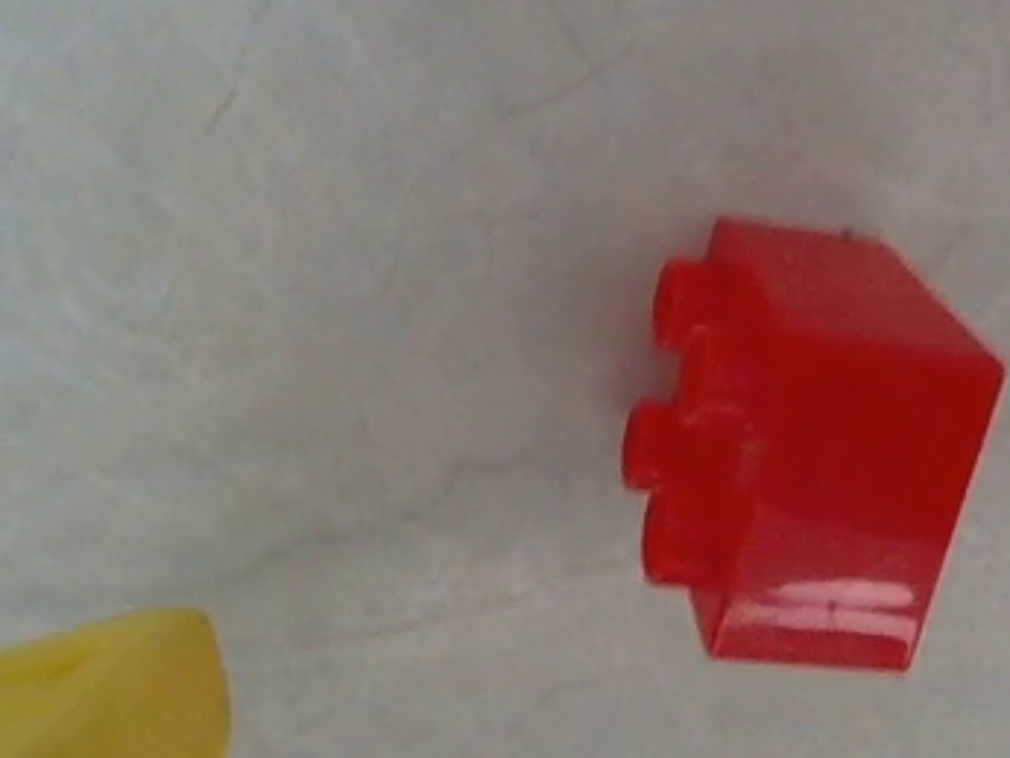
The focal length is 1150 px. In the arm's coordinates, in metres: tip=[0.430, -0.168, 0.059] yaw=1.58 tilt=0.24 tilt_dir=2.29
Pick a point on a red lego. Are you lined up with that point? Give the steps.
Red lego: at (806, 463)
Where the gripper would land: (653, 588)
Error right in the picture ≈ 0.012 m
Error up in the picture ≈ 0.016 m
Picture right, in the arm's axes = (cos(yaw), sin(yaw)) = (cos(1.58), sin(1.58)) = (-0.009, 1.000)
Picture up, in the arm's axes = (-sin(yaw), cos(yaw)) = (-1.000, -0.009)
Move = error right × picture right + error up × picture up = 0.012 × (-0.009, 1.000) + 0.016 × (-1.000, -0.009) = (-0.016, 0.012) m
New position = tip + move = (0.430, -0.168) + (-0.016, 0.012) = (0.414, -0.156) m
Length of the move = √((-0.016)² + 0.012²) = 0.02000 m
Lined up (within 0.02 m)? 0.02000 ≥ 0.02, so no
